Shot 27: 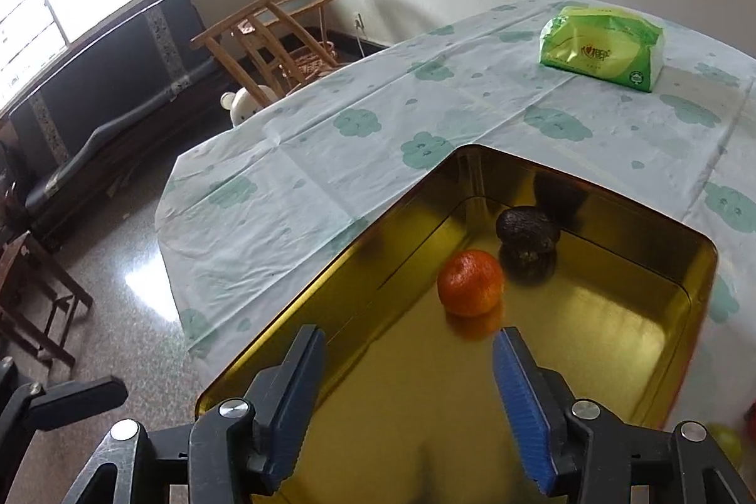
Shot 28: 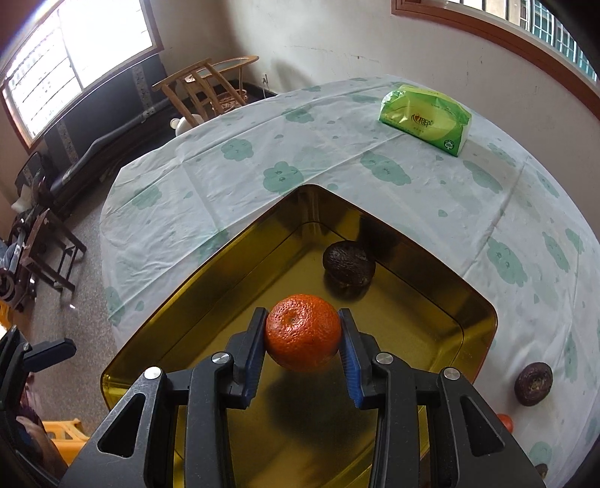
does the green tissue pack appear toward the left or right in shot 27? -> Right.
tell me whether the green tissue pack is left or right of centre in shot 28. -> Right.
